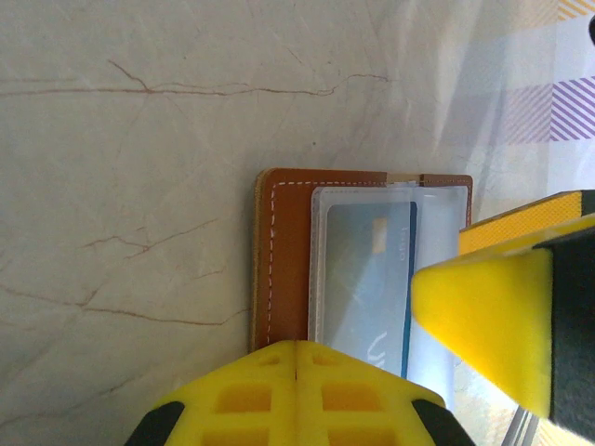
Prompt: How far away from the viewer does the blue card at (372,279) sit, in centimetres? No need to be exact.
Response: It's 11 cm away.

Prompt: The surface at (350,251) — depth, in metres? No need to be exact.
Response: 0.10 m.

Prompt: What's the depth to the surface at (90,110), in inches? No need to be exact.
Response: About 2 in.

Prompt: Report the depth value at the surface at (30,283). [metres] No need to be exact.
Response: About 0.05 m from the camera.

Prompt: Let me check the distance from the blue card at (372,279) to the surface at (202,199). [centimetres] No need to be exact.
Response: My estimate is 6 cm.

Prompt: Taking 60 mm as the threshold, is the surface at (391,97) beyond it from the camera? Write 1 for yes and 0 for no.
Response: 1

